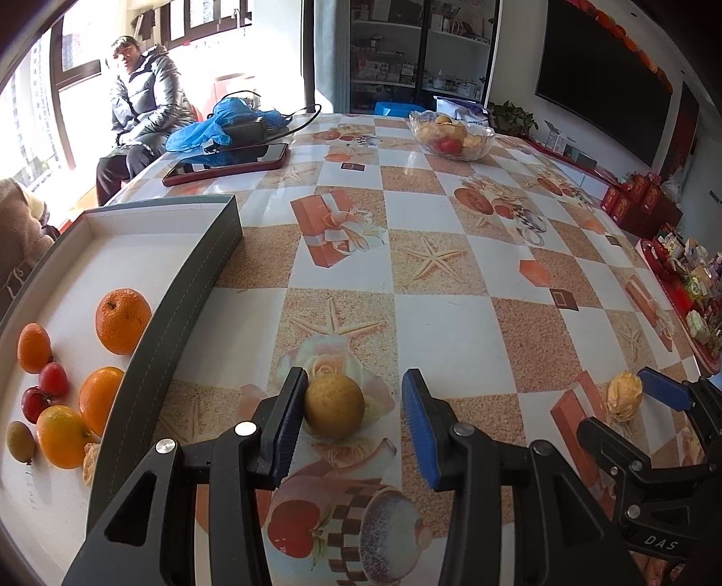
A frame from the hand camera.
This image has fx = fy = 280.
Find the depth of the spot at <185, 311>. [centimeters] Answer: Roughly 13.0 cm from the viewpoint.
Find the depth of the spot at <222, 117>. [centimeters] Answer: Roughly 29.4 cm from the viewpoint.
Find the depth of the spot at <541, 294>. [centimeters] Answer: Roughly 17.0 cm from the viewpoint.
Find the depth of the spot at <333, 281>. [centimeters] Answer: Roughly 16.6 cm from the viewpoint.
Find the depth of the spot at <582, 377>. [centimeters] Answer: Roughly 12.8 cm from the viewpoint.
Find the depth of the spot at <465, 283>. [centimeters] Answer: Roughly 17.1 cm from the viewpoint.
